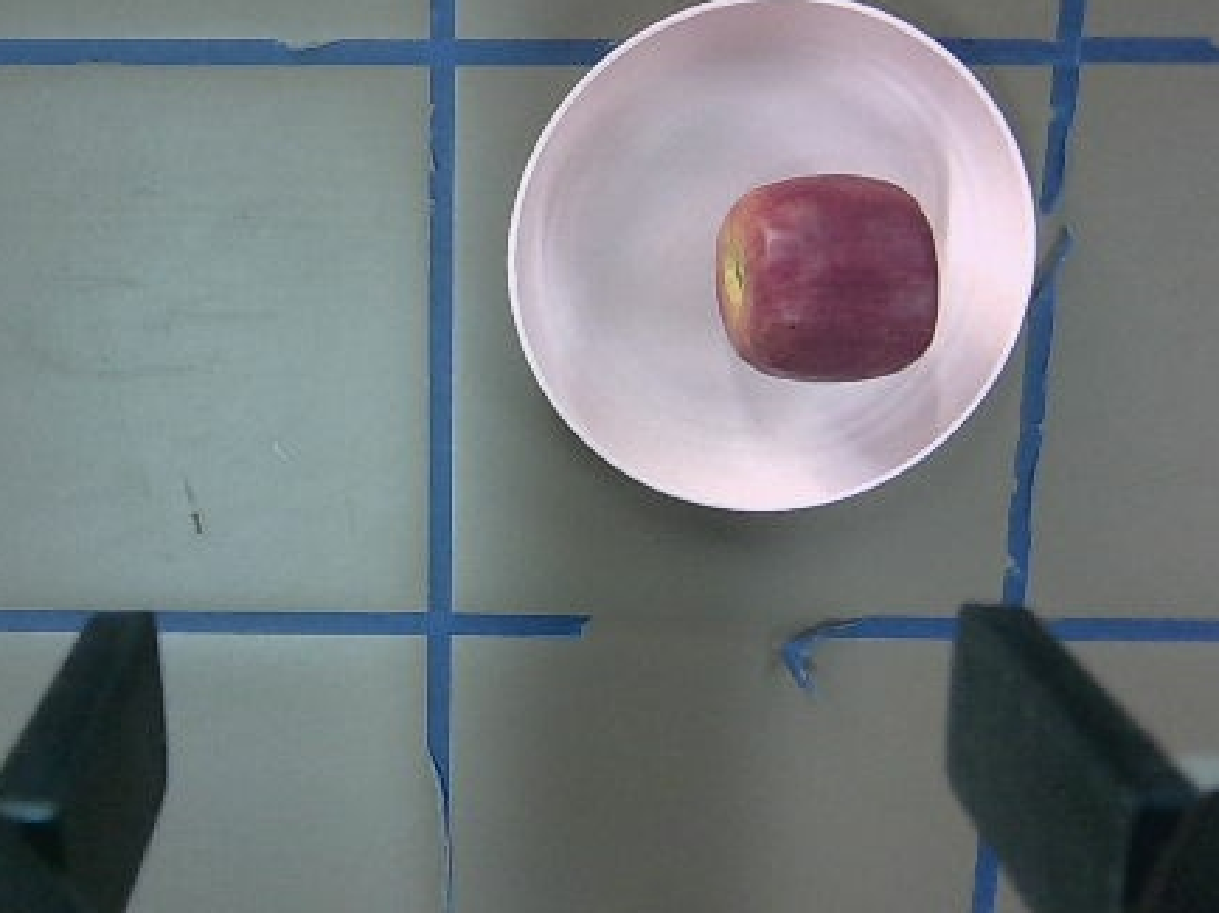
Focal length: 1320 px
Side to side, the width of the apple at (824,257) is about 8 centimetres.
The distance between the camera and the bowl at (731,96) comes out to 50 centimetres.
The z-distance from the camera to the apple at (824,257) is 44 centimetres.
